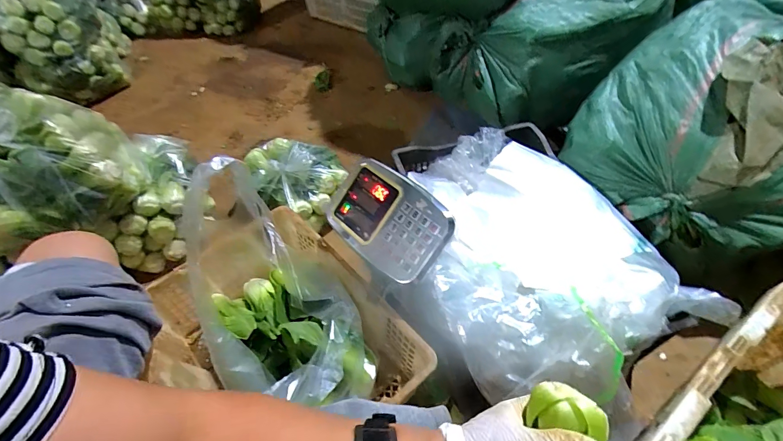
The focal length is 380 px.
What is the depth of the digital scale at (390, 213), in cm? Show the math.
Opposite edges: (340, 186), (435, 259)
Actual size ~ 22.1 cm
Size in the image = sqrt((435 - 340)**2 + (259 - 186)**2) = 120 px
Depth = focal length * actual size / size in the image = 380 * 22.1 / 120 = 70.0 cm
